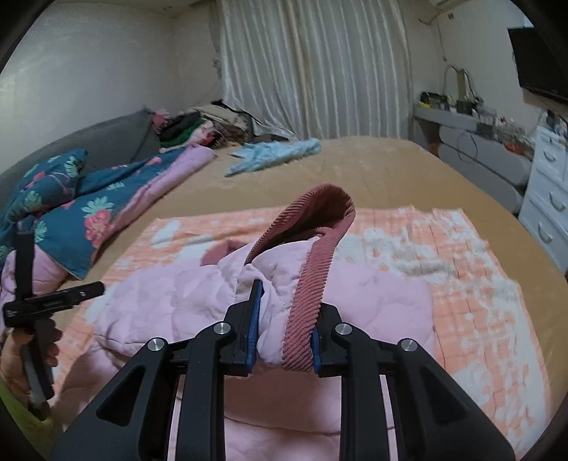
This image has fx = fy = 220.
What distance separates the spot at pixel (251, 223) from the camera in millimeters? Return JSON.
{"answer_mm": 568}
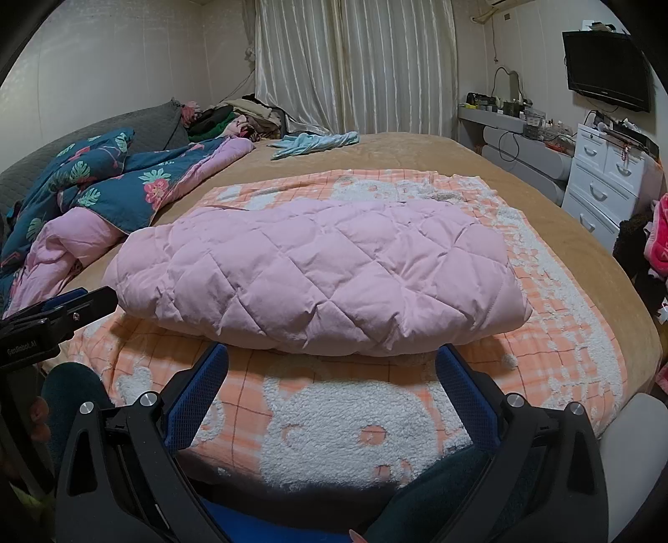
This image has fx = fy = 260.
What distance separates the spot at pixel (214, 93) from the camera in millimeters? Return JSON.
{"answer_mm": 2294}
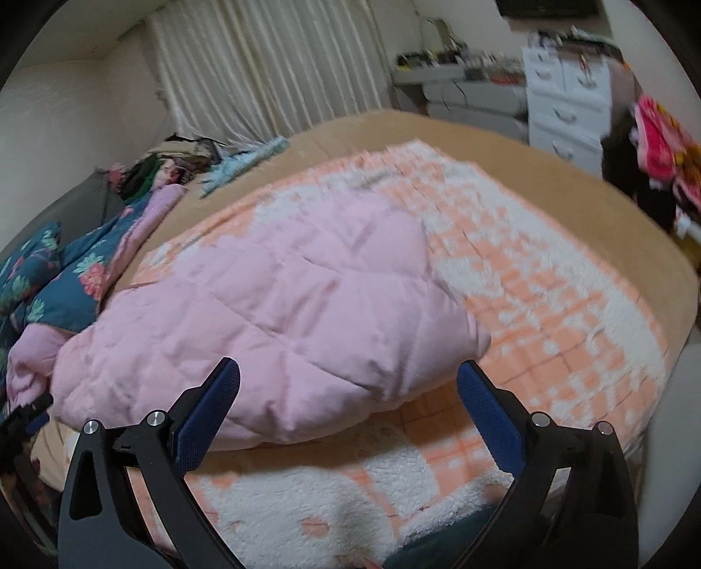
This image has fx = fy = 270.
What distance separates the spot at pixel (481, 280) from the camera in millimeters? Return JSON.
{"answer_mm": 276}
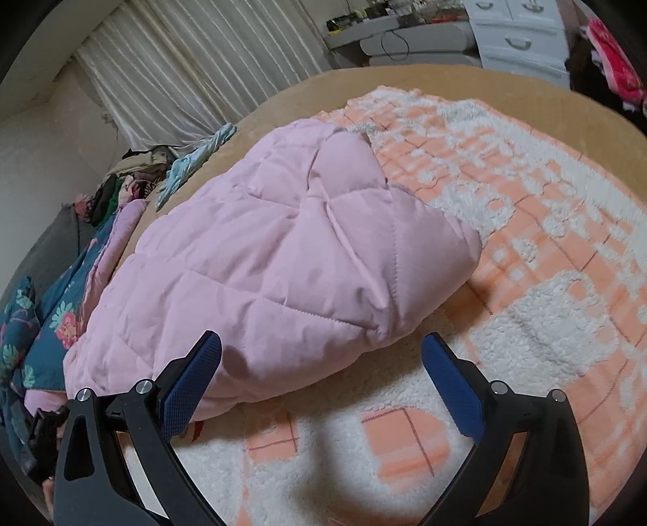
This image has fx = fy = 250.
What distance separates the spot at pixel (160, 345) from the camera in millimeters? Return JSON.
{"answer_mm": 130}
